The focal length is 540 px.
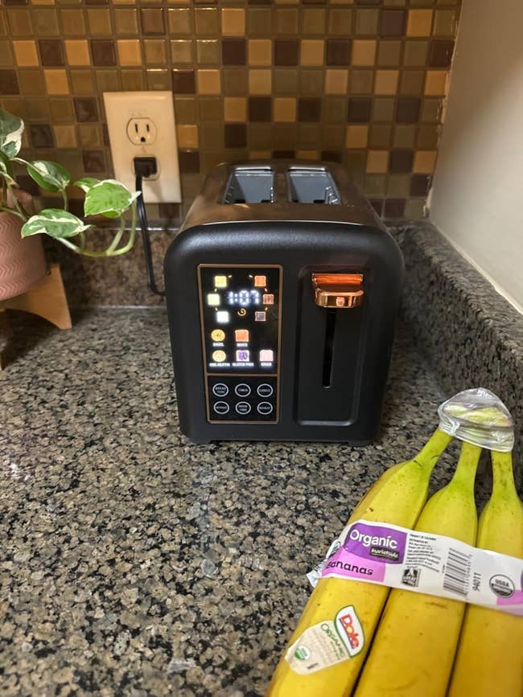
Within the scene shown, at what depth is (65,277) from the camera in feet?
2.80

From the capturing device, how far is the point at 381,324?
20.2 inches

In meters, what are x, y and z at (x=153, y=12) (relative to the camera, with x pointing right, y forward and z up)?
(-0.14, 0.70, 0.44)

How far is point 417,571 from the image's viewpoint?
1.29 ft

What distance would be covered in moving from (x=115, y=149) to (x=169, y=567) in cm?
58

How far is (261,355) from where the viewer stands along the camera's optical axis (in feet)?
1.76

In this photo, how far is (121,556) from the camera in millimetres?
461

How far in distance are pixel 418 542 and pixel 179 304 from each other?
290 millimetres

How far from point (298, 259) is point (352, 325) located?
8cm

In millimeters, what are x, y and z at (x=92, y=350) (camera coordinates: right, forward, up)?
(-240, 770, -2)

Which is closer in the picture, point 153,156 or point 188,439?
point 188,439

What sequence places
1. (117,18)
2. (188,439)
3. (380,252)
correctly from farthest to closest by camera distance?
(117,18), (188,439), (380,252)

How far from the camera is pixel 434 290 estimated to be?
0.70 meters

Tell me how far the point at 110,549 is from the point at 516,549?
0.33 m

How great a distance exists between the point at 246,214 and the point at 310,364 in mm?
158

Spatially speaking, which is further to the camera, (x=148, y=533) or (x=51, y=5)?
(x=51, y=5)

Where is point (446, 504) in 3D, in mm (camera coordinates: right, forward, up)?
(152, 442, -128)

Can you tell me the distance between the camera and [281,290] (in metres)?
0.50

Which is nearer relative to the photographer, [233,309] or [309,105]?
[233,309]

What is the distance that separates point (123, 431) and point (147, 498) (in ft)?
0.37

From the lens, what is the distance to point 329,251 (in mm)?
477

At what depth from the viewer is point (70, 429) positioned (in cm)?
61

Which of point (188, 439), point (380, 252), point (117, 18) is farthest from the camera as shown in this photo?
point (117, 18)
